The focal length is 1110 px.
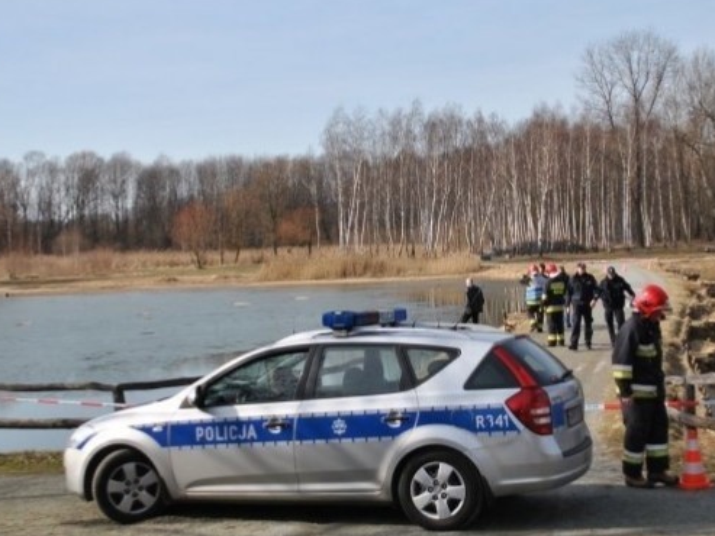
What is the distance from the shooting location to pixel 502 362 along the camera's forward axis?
8641mm

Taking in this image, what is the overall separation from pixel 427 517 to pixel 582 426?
5.23 feet

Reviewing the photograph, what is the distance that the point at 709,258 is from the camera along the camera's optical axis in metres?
72.1

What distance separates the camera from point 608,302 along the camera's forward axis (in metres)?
23.9

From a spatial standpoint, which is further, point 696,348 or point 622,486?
point 696,348

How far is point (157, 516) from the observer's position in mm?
9674

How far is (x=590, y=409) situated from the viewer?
14749mm

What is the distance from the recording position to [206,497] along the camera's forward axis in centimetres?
936

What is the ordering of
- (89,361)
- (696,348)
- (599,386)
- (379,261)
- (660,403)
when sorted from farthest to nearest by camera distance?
(379,261) > (89,361) > (696,348) > (599,386) > (660,403)

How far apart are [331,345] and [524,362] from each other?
1590 millimetres

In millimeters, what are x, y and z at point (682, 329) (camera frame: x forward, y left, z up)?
(28614, -8522, -1619)

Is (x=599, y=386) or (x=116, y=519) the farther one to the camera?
(x=599, y=386)

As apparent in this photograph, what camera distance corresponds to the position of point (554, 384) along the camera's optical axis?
8.83 m

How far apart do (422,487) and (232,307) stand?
4600 cm

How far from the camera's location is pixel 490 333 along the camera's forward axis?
9.14 m

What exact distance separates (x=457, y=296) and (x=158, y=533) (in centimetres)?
4625

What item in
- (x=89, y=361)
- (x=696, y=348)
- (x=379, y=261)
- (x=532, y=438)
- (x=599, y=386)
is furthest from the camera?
(x=379, y=261)

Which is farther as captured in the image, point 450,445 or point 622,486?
point 622,486

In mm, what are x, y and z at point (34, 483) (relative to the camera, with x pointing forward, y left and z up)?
(12370, 3538, -2363)

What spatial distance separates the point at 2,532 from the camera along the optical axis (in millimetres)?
9749

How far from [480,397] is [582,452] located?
109cm

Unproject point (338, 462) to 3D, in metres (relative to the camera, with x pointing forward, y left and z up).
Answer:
(8.85, 0.15, -1.56)

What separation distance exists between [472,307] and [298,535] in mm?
19811
